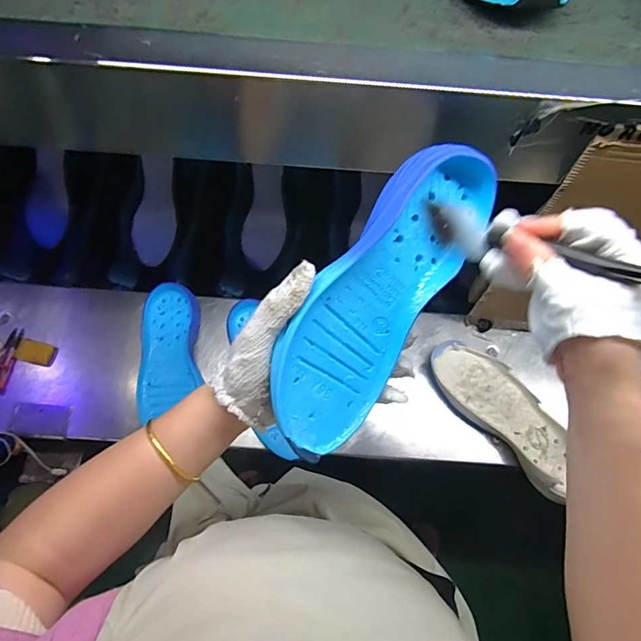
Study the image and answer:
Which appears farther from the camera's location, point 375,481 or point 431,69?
point 375,481

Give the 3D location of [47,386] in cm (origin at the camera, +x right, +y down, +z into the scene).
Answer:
(-41.6, 10.1, 68.3)

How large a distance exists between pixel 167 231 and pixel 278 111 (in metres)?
0.287

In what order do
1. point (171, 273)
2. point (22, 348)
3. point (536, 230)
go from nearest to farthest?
1. point (536, 230)
2. point (22, 348)
3. point (171, 273)

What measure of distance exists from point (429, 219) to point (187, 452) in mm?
258

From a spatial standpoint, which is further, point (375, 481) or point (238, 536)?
point (375, 481)

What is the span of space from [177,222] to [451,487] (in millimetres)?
1081

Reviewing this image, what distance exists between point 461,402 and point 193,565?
48.2cm

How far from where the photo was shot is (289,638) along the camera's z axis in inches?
8.84

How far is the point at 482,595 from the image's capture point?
117.4cm

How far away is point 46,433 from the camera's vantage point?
0.655 meters

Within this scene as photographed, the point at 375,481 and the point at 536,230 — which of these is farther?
the point at 375,481

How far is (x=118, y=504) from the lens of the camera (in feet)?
1.032

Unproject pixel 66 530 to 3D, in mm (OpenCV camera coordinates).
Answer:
(-172, 143, 299)

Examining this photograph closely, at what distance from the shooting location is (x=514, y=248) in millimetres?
283

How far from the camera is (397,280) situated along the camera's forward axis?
0.340 m

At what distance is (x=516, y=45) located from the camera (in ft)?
1.188

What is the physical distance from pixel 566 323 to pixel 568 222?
0.216 ft

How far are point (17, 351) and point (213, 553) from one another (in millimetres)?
584

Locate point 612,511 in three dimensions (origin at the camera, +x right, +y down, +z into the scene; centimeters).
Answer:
(18.2, 11.9, 26.6)

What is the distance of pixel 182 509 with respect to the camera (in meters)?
0.481

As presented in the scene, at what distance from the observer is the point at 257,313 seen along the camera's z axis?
0.313m

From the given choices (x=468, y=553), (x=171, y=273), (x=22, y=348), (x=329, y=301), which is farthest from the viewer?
(x=468, y=553)
